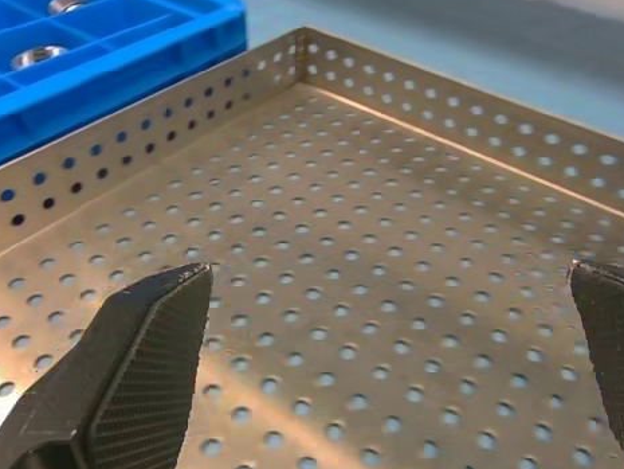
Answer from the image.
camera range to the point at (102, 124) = 0.29 m.
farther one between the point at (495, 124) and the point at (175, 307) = The point at (495, 124).
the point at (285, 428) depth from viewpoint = 0.20 m.
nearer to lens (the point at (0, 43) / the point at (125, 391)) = The point at (125, 391).
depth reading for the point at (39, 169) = 0.27 m.
